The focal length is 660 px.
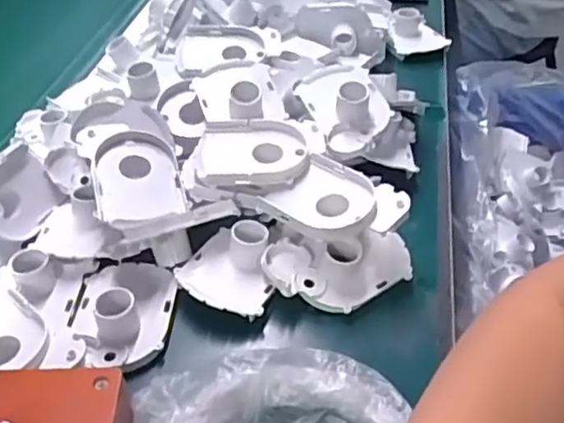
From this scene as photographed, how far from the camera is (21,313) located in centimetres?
42.7

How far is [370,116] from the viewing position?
546mm

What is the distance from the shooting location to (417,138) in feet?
2.021

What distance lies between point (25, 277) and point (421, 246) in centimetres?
29.0

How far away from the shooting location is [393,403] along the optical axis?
38.0 cm

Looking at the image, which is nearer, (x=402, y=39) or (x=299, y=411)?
(x=299, y=411)

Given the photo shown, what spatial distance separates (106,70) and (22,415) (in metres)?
0.415

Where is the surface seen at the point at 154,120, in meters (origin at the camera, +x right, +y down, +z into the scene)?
(-0.104, -0.074, 0.538)

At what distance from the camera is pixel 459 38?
49.27 inches

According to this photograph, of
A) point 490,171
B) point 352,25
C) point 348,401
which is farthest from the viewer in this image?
point 490,171

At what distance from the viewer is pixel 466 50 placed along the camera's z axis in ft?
4.201

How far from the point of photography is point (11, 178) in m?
0.503

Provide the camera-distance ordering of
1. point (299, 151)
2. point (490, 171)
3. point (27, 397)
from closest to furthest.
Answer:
point (27, 397), point (299, 151), point (490, 171)

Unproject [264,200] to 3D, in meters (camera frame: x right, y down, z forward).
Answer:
(-0.013, -0.008, 0.473)

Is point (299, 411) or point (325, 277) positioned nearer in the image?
point (299, 411)

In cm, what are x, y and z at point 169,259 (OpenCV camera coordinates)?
(-8.2, 3.5, 48.1)

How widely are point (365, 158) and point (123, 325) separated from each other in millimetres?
232

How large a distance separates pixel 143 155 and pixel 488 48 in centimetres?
96.1

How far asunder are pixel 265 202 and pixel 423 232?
13.4 cm

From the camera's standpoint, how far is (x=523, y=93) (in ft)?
3.081

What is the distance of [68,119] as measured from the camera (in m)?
0.592

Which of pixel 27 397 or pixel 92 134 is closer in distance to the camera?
pixel 27 397

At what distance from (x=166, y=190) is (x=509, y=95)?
0.620 m
